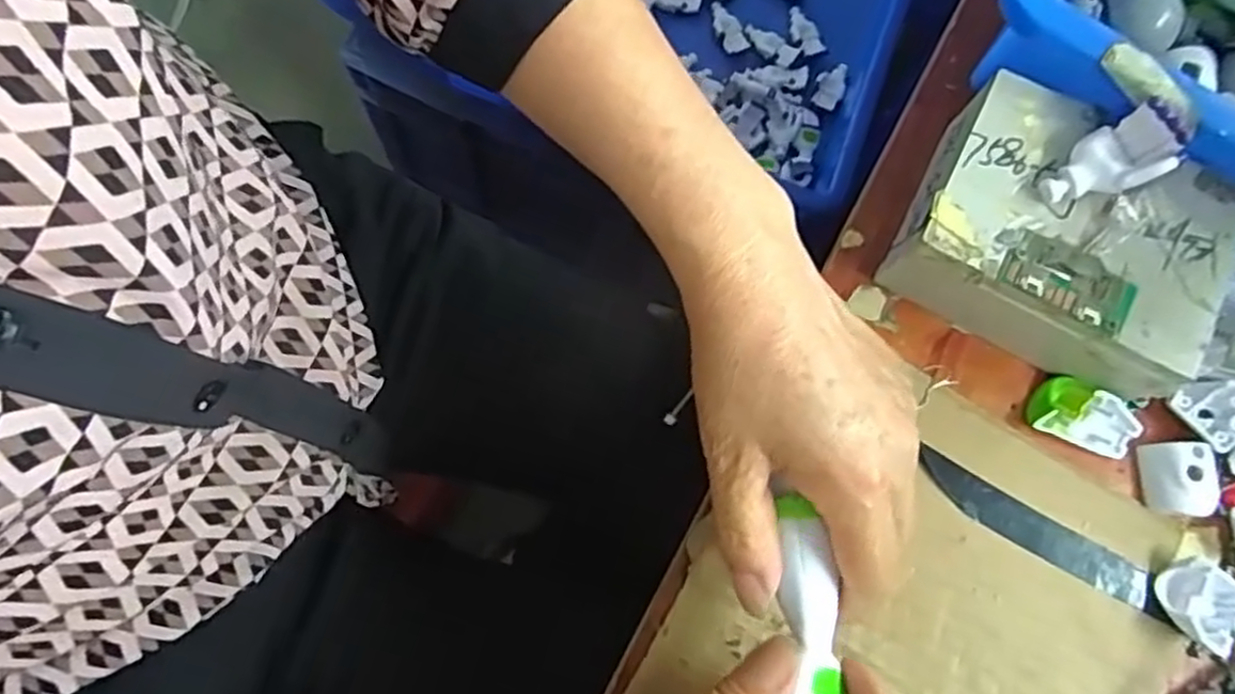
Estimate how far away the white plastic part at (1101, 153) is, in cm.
30.5
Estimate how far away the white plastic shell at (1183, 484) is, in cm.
33.1
